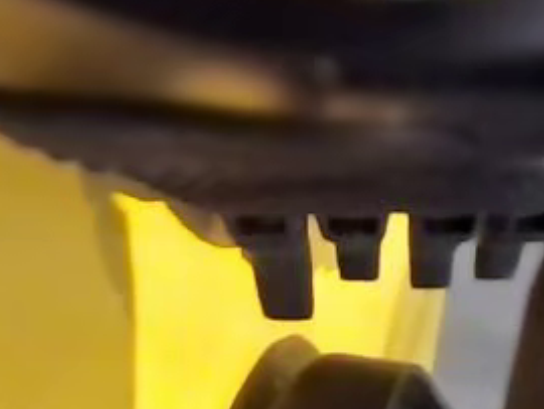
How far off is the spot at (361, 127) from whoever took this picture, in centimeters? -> 5.1 centimeters.
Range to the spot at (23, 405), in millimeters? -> 107 millimeters.
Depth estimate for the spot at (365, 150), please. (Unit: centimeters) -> 5.5 centimeters.
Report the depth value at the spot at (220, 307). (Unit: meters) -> 0.159 meters.
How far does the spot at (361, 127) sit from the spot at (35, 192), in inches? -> 2.8 inches.
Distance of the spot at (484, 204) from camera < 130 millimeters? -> Yep.
